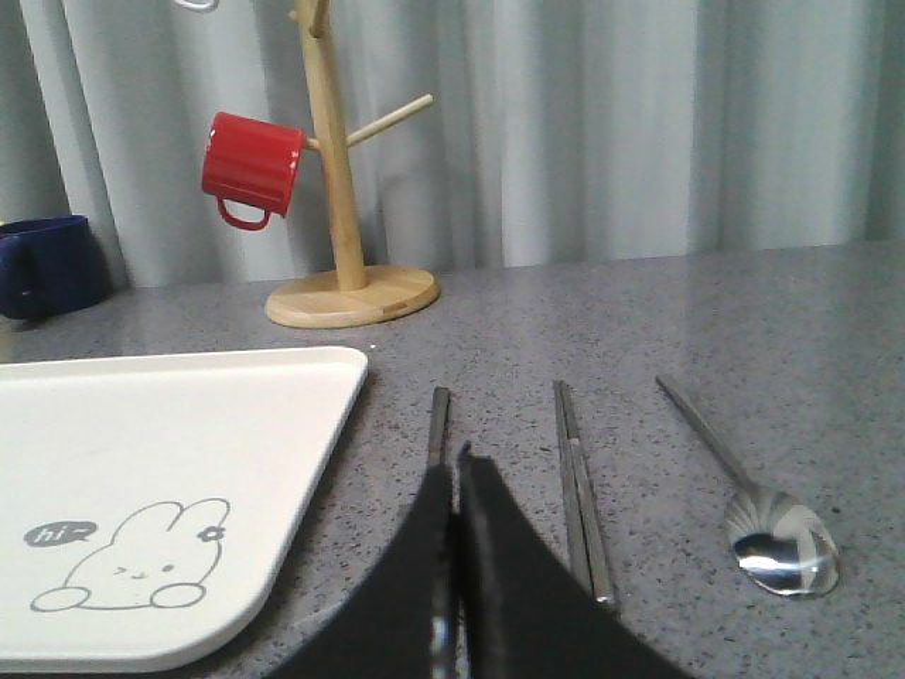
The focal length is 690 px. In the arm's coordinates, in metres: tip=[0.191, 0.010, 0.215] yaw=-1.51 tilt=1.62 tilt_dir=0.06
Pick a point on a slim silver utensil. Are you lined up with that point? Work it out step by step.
Slim silver utensil: pixel (588, 562)
Going straight down, the gripper lands: below the image
Error right in the image: about 0.037 m
Error up in the image: about 0.124 m
Image right, in the arm's axes = (cos(yaw), sin(yaw)) = (cos(-1.51), sin(-1.51)) = (0.061, -0.998)
Image up, in the arm's axes = (-sin(yaw), cos(yaw)) = (0.998, 0.061)
Move = error right * image right + error up * image up = 0.037 * (0.061, -0.998) + 0.124 * (0.998, 0.061) = (0.126, -0.029) m
Goal = tip + move = (0.191, 0.010) + (0.126, -0.029) = (0.317, -0.019) m
Length of the move = sqrt(0.126^2 + (-0.029)^2) = 0.129 m
Lined up (within 0.02 m)? 0.129 >= 0.02, so no
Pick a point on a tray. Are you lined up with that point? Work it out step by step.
Tray: pixel (159, 480)
Going straight down, the gripper lands: below the image
Error right in the image: about -0.160 m
Error up in the image: about 0.204 m
Image right, in the arm's axes = (cos(yaw), sin(yaw)) = (cos(-1.51), sin(-1.51)) = (0.061, -0.998)
Image up, in the arm's axes = (-sin(yaw), cos(yaw)) = (0.998, 0.061)
Move = error right * image right + error up * image up = -0.160 * (0.061, -0.998) + 0.204 * (0.998, 0.061) = (0.194, 0.172) m
Goal = tip + move = (0.191, 0.010) + (0.194, 0.172) = (0.385, 0.182) m
Length of the move = sqrt(0.194^2 + 0.172^2) = 0.259 m
Lined up (within 0.02 m)? 0.259 >= 0.02, so no
